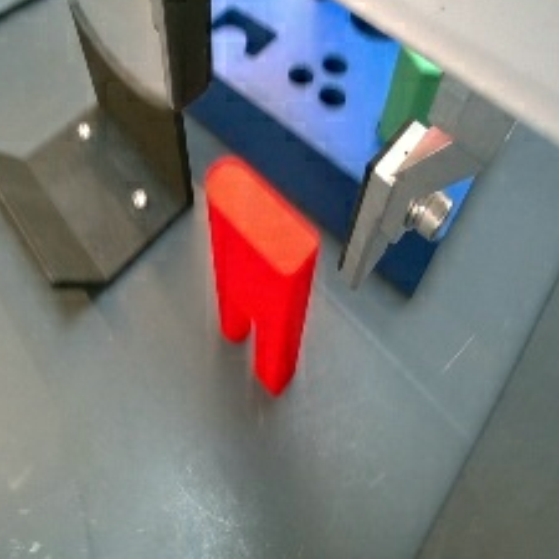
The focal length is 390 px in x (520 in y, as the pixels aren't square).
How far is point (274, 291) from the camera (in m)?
0.158
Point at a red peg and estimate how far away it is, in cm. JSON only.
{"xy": [264, 252], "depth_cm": 15.0}
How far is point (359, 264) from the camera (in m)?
0.125
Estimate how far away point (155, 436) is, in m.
0.218
